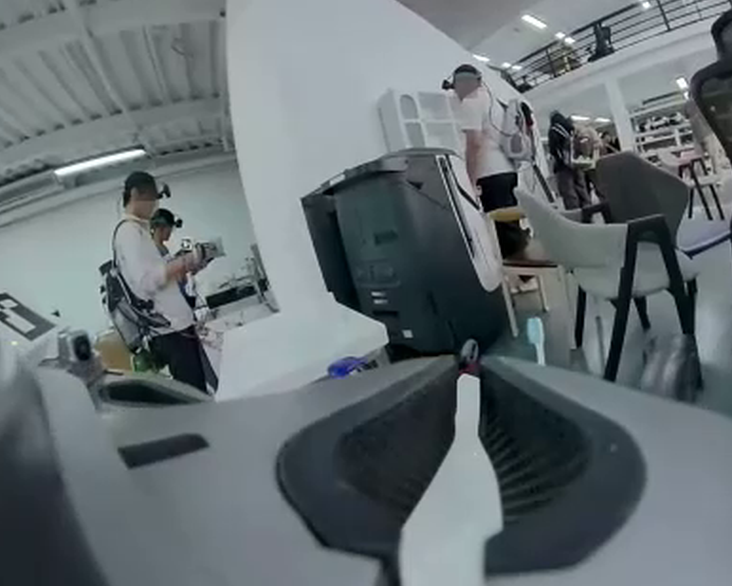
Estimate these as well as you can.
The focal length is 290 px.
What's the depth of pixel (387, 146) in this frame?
2.48 meters
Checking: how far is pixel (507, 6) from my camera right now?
3.60 meters
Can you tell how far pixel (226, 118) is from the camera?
3.08 meters
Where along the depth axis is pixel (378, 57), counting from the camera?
2.31 meters
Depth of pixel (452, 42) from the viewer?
2.67 meters
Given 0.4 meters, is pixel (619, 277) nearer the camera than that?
Nope
